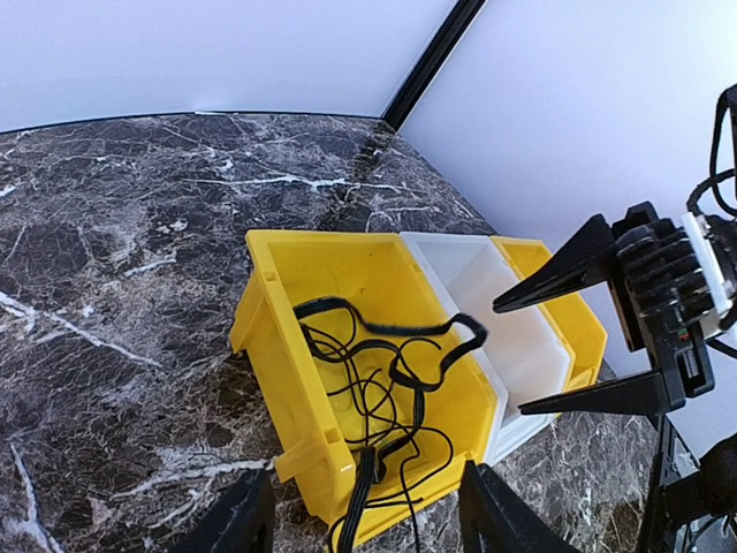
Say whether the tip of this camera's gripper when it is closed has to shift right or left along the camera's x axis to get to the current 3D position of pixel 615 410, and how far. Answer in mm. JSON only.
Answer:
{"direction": "right", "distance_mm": 119}

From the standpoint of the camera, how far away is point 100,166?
11.46 inches

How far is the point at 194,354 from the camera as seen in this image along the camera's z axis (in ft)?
0.776

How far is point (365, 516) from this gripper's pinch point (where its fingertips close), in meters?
0.109

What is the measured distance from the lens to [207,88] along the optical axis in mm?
428

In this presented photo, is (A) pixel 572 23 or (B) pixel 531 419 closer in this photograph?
(B) pixel 531 419

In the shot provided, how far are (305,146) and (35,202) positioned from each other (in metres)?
0.321

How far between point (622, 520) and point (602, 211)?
0.441 meters

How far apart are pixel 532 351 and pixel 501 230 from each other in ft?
1.255

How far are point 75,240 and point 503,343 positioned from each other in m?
0.364

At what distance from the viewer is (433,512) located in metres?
0.240

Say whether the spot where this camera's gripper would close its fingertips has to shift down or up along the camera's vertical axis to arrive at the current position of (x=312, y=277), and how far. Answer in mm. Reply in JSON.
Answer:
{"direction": "up", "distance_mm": 55}

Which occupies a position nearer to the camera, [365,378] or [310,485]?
[310,485]

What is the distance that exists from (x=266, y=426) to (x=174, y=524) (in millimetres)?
85

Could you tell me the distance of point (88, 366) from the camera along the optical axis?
19.3 cm

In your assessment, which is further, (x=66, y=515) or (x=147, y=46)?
(x=147, y=46)

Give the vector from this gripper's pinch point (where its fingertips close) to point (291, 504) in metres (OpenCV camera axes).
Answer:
(-0.042, 0.078, 0.112)

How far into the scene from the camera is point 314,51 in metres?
0.487

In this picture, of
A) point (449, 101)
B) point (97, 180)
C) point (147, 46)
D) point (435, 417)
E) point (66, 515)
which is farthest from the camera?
point (449, 101)

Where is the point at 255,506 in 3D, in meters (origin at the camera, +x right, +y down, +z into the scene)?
(-0.022, 0.047, 0.071)

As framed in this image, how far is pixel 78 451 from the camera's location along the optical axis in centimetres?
16.2

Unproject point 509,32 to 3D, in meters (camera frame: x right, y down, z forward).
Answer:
(0.255, -0.414, 0.545)

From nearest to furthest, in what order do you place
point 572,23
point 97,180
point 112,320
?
1. point 112,320
2. point 97,180
3. point 572,23

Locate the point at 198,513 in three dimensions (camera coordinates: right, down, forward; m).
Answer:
(-0.087, 0.127, 0.176)

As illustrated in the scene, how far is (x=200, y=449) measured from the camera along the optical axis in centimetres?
20.0

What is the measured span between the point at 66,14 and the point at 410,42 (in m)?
0.524

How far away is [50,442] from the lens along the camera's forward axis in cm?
15.5
